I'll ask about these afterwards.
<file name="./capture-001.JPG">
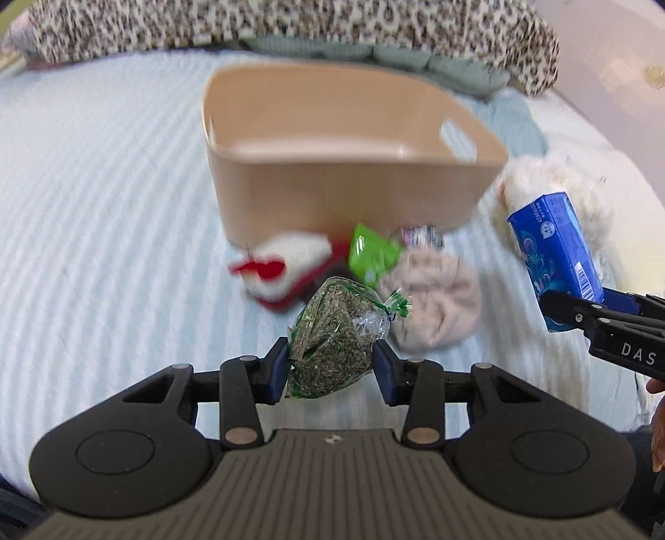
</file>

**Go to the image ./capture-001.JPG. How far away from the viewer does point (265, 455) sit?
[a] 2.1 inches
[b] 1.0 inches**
[a]

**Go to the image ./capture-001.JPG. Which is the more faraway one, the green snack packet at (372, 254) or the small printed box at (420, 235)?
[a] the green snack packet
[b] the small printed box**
[b]

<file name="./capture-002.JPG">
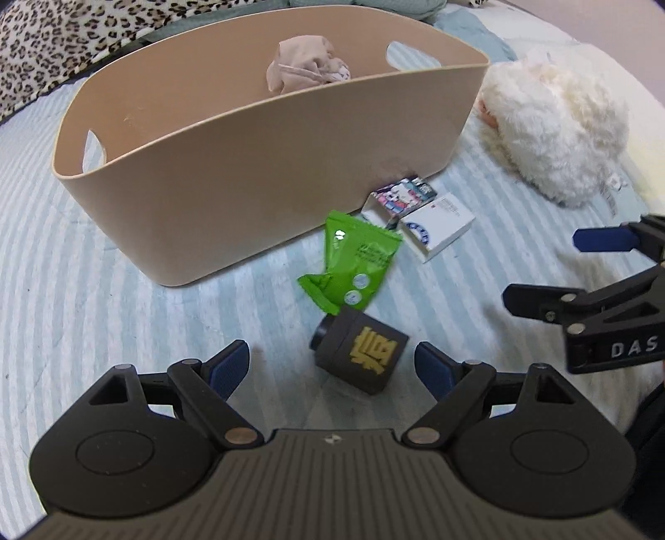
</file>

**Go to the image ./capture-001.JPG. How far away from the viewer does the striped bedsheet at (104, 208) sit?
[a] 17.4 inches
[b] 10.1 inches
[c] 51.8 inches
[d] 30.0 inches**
[b]

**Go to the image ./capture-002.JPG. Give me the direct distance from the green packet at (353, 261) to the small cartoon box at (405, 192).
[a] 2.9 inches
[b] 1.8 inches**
[a]

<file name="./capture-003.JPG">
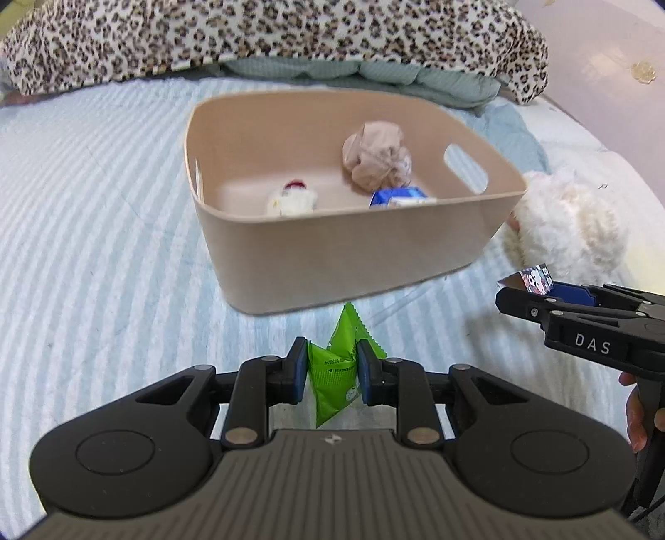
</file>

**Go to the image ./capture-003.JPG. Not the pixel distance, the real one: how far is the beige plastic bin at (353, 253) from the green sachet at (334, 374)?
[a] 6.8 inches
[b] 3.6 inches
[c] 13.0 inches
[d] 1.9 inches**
[b]

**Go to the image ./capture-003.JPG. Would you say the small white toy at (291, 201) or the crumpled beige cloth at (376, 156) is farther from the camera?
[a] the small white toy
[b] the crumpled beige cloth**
[b]

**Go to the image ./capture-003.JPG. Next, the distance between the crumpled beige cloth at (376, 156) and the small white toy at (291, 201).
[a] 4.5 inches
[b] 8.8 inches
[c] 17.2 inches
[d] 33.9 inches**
[a]

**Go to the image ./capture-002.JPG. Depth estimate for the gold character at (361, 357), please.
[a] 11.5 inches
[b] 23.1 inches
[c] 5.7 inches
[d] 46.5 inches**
[c]

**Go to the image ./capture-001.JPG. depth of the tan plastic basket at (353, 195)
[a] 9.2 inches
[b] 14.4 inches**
[a]

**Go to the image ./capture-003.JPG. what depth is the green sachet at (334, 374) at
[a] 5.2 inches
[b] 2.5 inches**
[a]

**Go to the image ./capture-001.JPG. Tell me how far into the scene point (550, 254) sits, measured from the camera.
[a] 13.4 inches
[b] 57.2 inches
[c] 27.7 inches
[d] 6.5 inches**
[d]

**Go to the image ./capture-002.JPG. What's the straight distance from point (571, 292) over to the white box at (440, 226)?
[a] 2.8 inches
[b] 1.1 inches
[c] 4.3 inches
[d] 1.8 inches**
[c]

